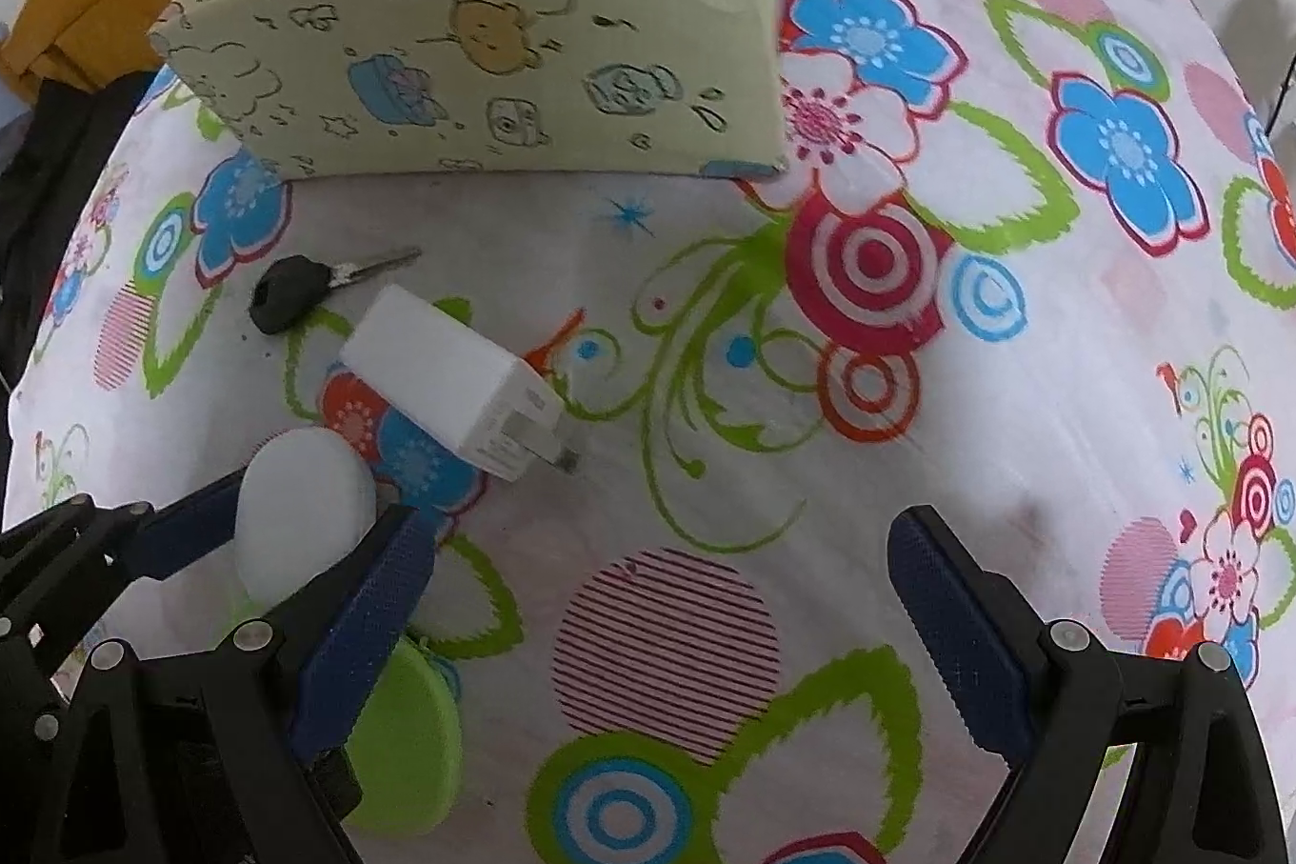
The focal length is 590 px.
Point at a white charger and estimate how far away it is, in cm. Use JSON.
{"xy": [455, 378], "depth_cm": 12.6}
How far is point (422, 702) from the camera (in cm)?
13.0
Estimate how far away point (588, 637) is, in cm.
13.8
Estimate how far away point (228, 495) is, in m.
0.14
